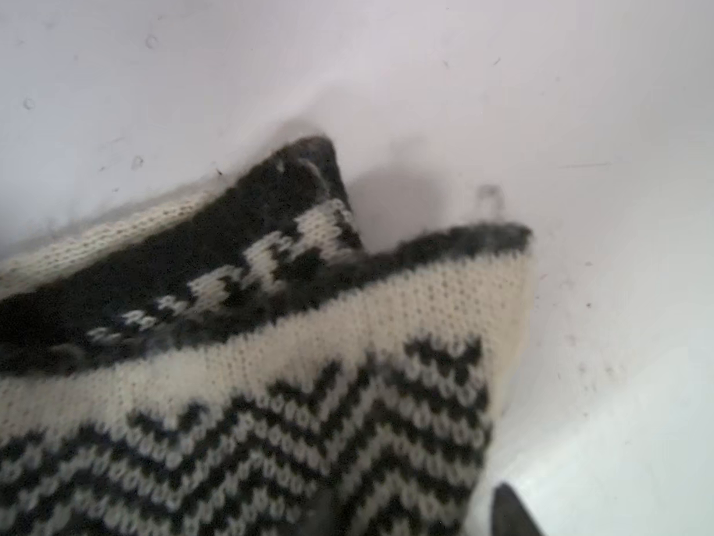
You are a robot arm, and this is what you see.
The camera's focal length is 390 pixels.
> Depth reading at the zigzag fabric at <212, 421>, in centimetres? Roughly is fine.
12cm.
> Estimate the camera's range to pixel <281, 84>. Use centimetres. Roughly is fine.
13cm.
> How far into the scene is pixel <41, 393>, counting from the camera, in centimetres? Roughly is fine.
12cm.
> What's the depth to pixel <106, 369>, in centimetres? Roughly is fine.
12cm.
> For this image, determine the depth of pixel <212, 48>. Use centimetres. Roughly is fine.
13cm.
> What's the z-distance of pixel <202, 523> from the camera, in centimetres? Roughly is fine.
12cm.
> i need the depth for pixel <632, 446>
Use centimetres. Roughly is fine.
12cm.
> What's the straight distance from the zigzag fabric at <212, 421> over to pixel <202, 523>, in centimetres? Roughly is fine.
3cm.
